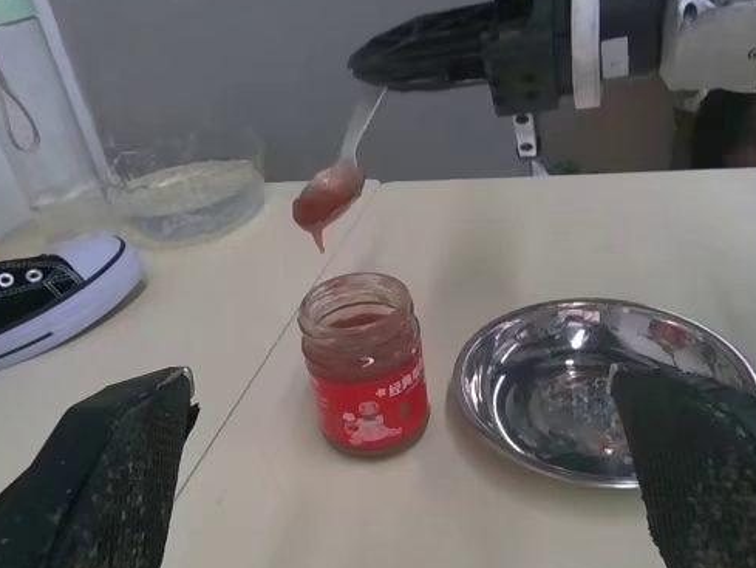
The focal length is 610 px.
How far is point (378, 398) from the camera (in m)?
0.270
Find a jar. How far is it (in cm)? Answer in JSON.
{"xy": [364, 362], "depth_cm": 25.9}
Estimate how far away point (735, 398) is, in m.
0.074
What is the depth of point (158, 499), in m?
0.082
